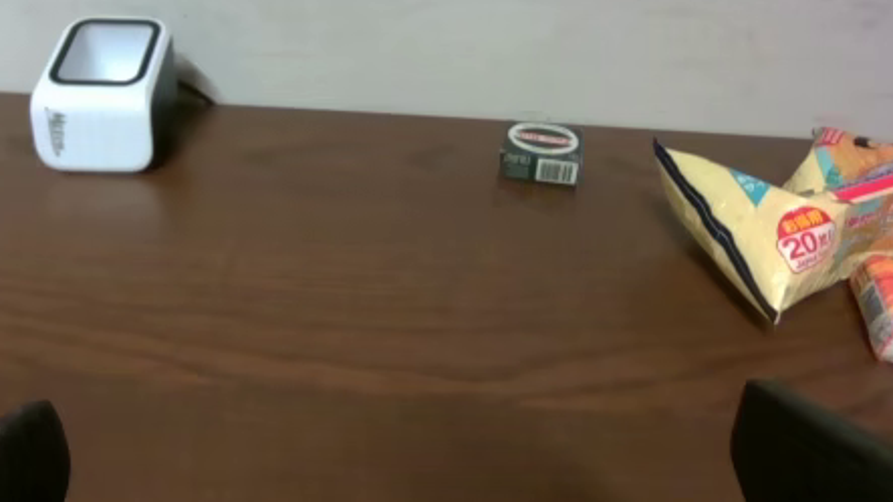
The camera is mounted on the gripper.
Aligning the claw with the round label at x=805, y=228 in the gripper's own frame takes 0.23 meters to the right and 0.09 meters down.
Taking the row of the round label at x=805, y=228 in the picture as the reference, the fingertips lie below it.
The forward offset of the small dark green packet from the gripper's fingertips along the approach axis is 0.41 meters.
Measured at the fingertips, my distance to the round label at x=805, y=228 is 0.36 meters.
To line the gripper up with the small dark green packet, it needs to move 0.12 meters to the right.
